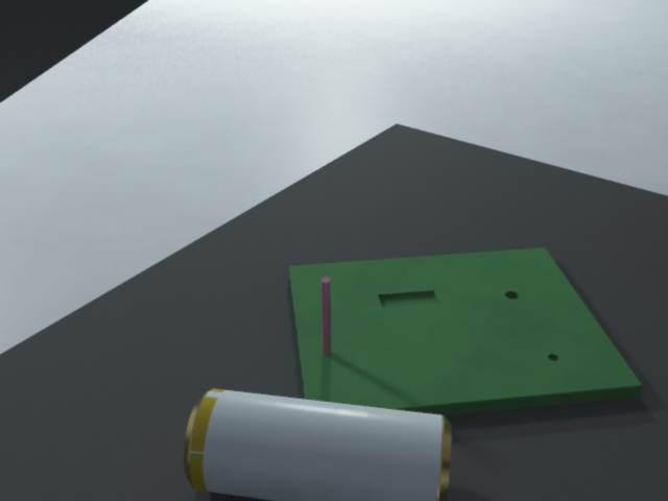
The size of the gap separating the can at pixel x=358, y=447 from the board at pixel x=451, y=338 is 1.7cm.
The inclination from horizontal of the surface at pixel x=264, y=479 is 78 deg.
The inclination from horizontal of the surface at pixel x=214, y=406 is 2 deg.
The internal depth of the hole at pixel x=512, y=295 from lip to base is 0.5cm.
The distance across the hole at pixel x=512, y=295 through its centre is 1.0cm.
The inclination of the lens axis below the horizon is 33 deg.
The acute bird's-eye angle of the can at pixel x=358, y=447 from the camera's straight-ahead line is 80 deg.
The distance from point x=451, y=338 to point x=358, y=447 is 15.2cm.
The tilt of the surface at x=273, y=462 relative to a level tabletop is 57 deg.
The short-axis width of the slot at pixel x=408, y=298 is 1.6cm.
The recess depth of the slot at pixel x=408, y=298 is 0.3cm.
